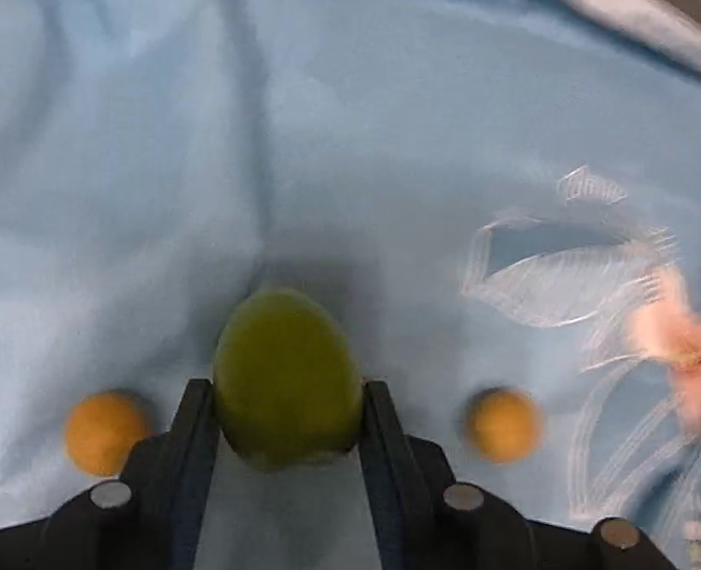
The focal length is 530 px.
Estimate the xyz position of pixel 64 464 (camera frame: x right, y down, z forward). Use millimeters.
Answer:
(-86, 56, 137)

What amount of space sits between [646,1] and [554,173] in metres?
0.252

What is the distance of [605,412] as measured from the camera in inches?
7.46

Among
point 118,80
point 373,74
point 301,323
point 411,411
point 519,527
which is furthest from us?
point 373,74

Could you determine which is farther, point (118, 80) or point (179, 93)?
point (118, 80)

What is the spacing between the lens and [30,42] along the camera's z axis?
0.723ft

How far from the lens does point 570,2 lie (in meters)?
0.374

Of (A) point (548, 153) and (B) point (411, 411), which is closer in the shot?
(B) point (411, 411)

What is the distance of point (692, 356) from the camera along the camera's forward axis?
0.220 m

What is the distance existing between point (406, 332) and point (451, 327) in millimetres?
17

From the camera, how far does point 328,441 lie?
4.08 inches

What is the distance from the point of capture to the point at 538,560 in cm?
6.5

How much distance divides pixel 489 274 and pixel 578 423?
71mm

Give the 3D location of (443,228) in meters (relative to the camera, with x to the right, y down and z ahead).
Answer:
(0.037, -0.022, 0.207)

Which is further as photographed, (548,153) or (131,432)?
(548,153)

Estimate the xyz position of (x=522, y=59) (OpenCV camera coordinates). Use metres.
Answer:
(0.132, -0.166, 0.354)

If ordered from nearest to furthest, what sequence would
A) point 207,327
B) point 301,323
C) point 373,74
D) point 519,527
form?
point 519,527, point 301,323, point 207,327, point 373,74

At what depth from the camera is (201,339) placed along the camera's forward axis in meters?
0.162

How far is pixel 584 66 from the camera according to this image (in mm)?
376

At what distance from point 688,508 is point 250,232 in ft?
0.625

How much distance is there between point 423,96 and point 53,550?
28.4cm

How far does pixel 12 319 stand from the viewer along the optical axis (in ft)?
0.452

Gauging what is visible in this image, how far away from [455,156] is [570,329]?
107 mm
